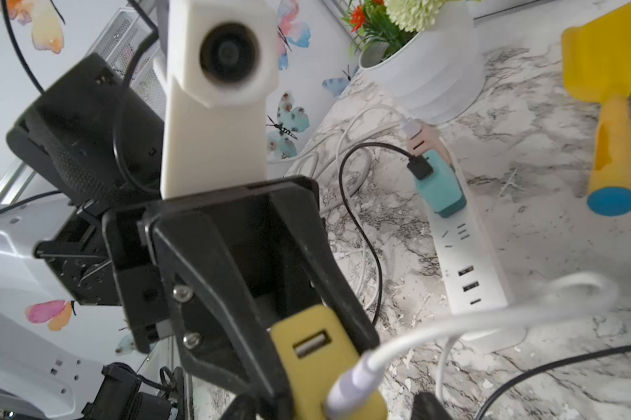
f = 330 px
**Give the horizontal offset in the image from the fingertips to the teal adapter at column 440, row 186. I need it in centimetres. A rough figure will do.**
10 cm right

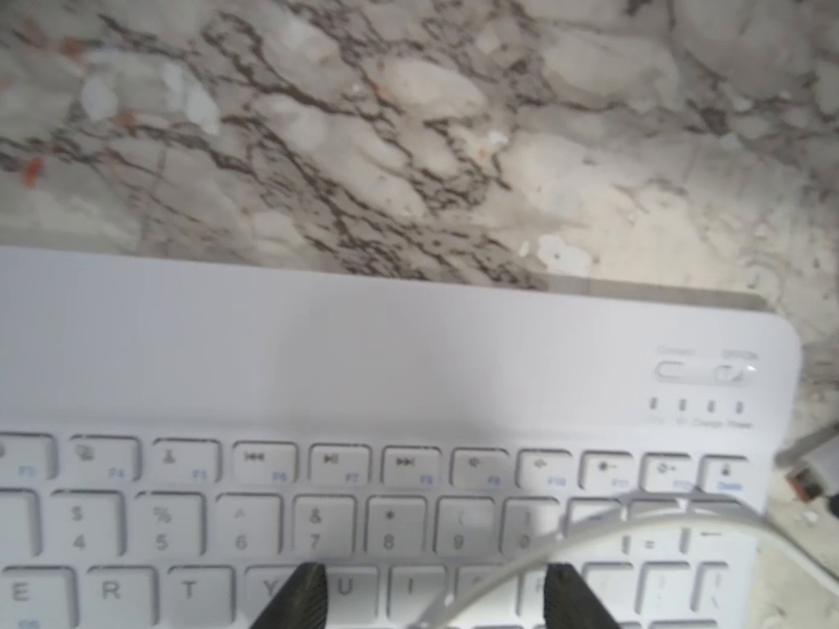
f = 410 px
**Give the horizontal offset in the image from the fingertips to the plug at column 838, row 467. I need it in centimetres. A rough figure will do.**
12 cm right

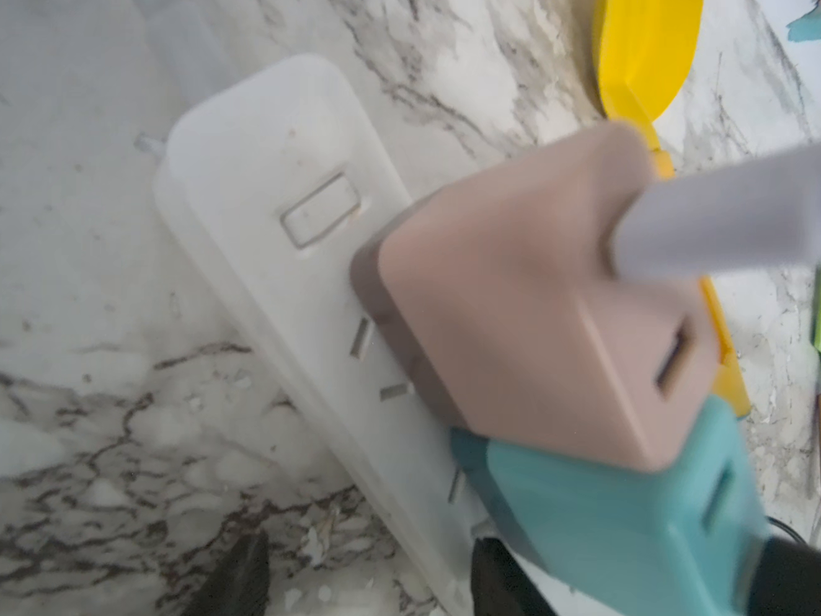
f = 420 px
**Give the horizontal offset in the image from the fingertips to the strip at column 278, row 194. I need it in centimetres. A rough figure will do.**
2 cm left

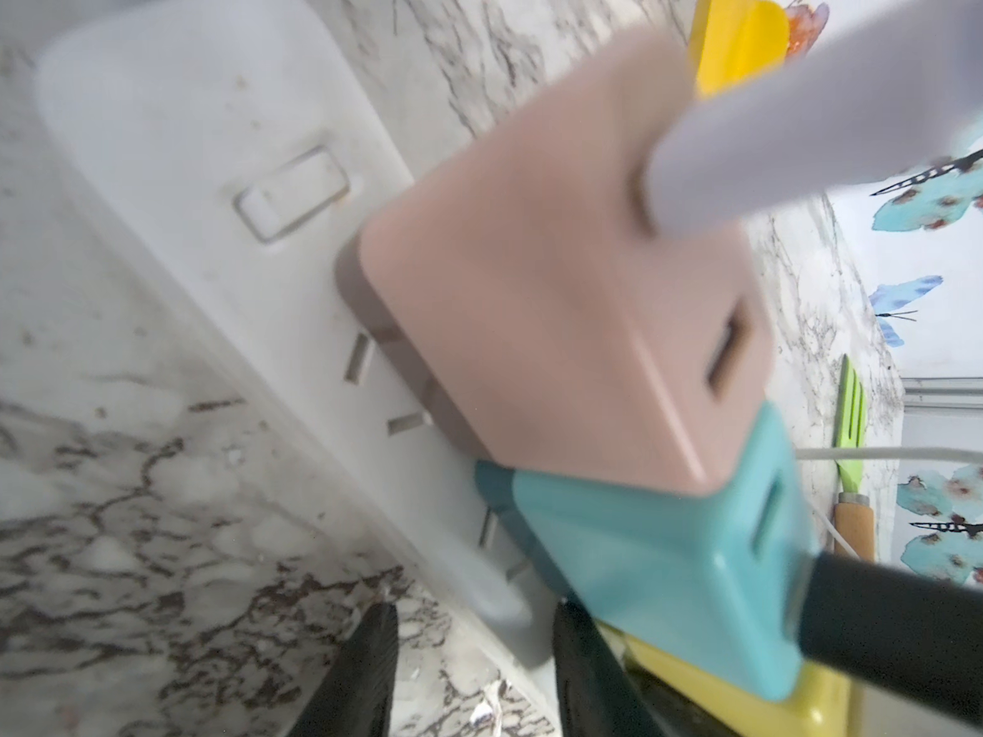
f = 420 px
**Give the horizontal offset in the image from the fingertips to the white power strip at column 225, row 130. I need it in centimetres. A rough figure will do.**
4 cm left

